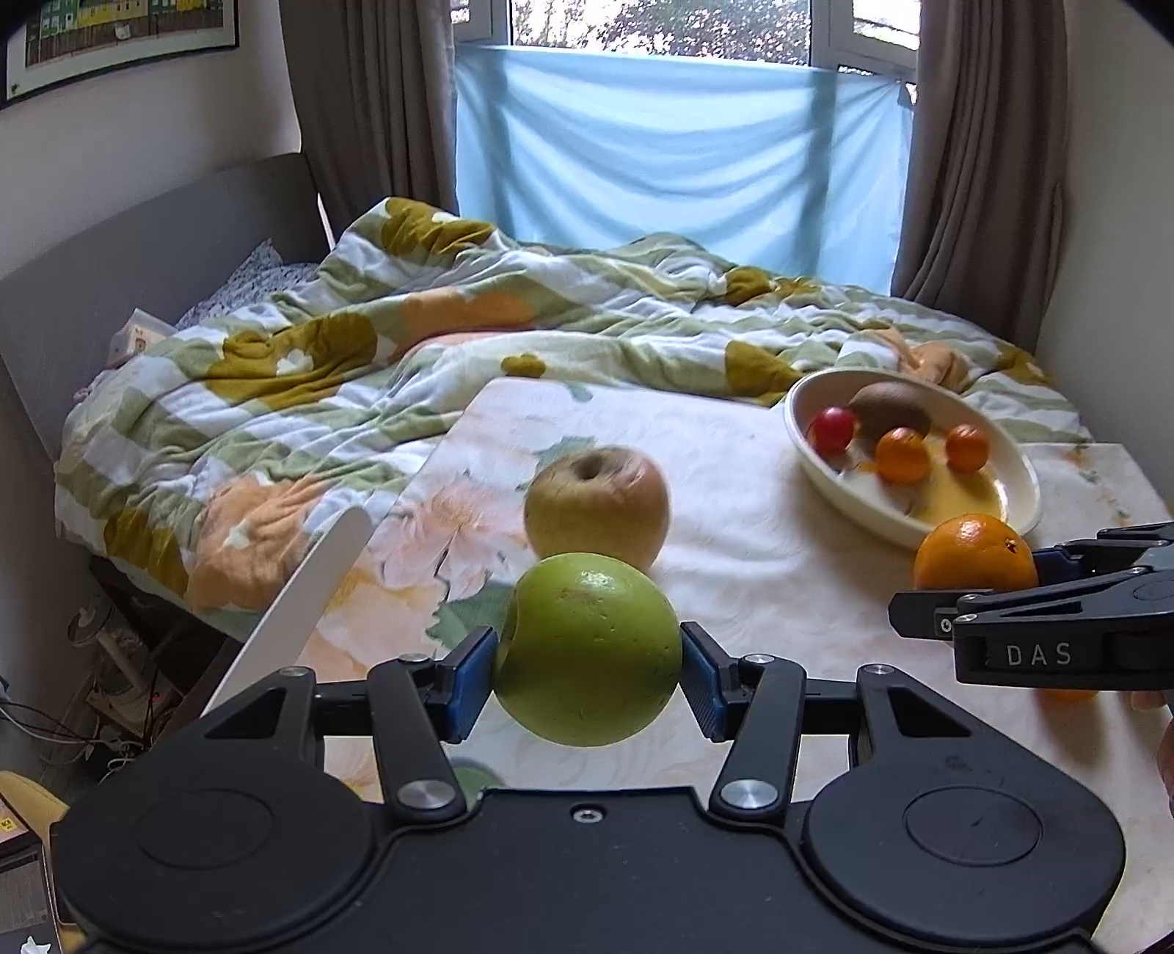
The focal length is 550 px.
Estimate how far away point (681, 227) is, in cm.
136.4
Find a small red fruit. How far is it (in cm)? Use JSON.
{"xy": [833, 428], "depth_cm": 33.3}
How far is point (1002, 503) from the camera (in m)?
0.298
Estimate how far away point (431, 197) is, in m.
1.277
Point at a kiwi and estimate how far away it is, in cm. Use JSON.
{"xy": [886, 405], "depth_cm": 33.2}
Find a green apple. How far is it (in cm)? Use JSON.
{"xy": [588, 650], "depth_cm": 11.8}
